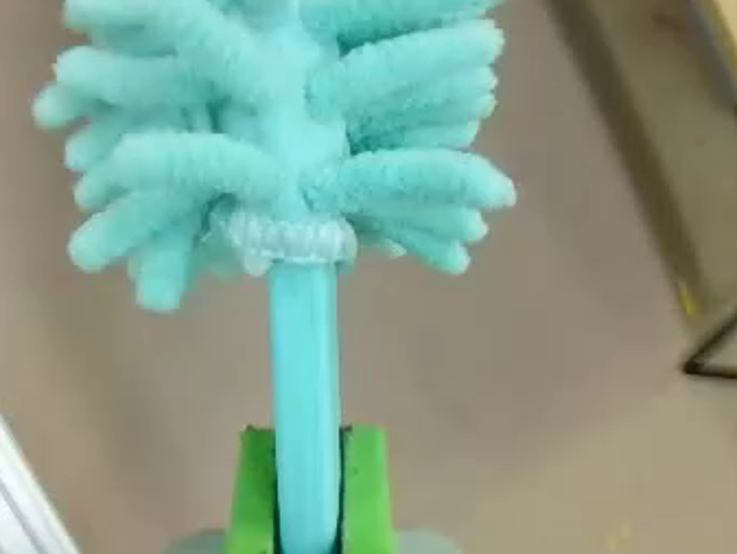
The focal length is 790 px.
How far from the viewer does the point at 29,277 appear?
416 mm

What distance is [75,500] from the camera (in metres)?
0.42

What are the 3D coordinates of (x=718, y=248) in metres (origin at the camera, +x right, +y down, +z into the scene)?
(0.279, -0.022, 0.590)

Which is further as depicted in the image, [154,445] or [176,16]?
[154,445]

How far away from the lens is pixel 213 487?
45.0 cm

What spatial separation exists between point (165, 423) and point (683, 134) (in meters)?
0.43

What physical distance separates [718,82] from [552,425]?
0.31 metres

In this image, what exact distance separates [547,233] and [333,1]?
45.4cm

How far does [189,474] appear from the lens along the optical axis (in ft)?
1.46

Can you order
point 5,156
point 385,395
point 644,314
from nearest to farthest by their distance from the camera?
1. point 5,156
2. point 385,395
3. point 644,314

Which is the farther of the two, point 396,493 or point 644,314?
point 644,314

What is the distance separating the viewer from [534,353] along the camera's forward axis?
527mm

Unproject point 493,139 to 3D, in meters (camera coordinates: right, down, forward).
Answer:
(0.084, -0.091, 0.519)

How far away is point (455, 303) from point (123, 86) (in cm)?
41.6

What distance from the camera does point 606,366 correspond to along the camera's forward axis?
1.798 feet

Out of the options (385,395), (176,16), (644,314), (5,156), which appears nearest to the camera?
(176,16)

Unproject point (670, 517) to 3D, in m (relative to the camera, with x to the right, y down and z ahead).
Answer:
(0.237, 0.186, 0.569)

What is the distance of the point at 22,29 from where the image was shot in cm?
41.5

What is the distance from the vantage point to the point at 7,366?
0.41 meters

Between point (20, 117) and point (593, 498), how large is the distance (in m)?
0.46

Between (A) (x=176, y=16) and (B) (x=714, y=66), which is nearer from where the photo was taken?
(A) (x=176, y=16)

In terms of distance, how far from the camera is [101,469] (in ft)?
1.40

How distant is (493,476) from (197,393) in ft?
0.67
